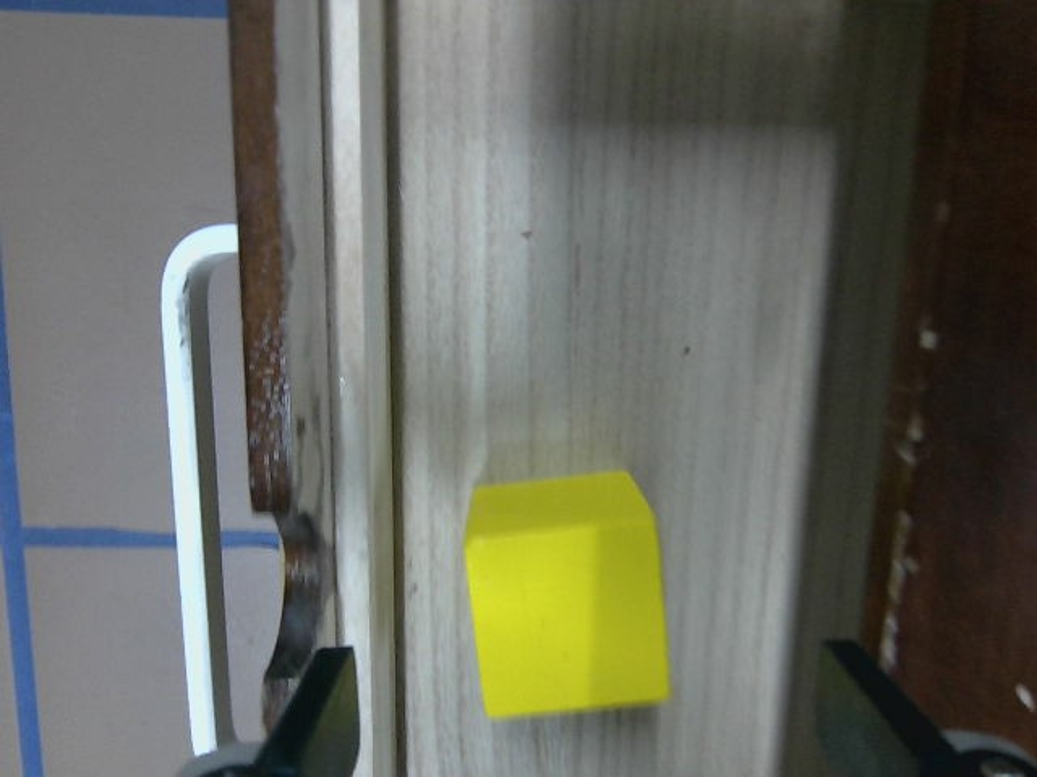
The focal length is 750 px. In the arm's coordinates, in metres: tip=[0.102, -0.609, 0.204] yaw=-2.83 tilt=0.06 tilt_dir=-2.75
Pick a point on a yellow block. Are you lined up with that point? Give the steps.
Yellow block: at (559, 551)
Going straight down, the gripper lands at: (565, 605)
Gap right in the image ≈ -0.002 m
Gap up in the image ≈ 0.014 m
Image right, in the arm's axes = (cos(yaw), sin(yaw)) = (cos(-2.83), sin(-2.83)) = (-0.952, -0.307)
Image up, in the arm's axes = (-sin(yaw), cos(yaw)) = (0.307, -0.952)
Move = gap right × image right + gap up × image up = -0.002 × (-0.952, -0.307) + 0.014 × (0.307, -0.952) = (0.006, -0.013) m
New position = tip + move = (0.102, -0.609) + (0.006, -0.013) = (0.108, -0.622) m
Length of the move = √(0.006² + (-0.013)²) = 0.014 m
Lined up (within 0.02 m)? 0.014 < 0.02, so yes
